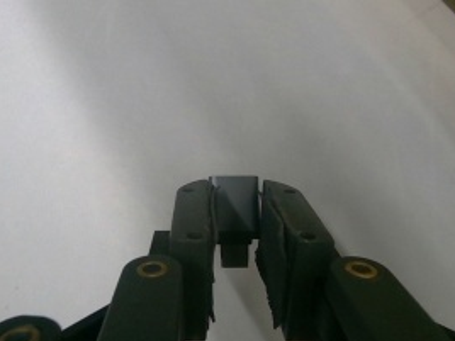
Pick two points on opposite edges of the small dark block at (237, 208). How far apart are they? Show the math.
Real size ≈ 2.6 cm
Edges: (234, 176), (243, 267)
Apparent size = sqrt((243 - 234)^2 + (267 - 176)^2) = 91 px
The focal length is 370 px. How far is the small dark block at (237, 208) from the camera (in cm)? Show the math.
Distance = focal length * real size / apparent size = 370 * 2.6 / 91 = 10.6 cm
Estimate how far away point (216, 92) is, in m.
0.15
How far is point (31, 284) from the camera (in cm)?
13.6
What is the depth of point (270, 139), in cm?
14.5
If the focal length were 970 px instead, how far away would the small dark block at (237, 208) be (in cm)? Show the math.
Distance = focal length * real size / apparent size = 970 * 2.6 / 91 = 27.7 cm
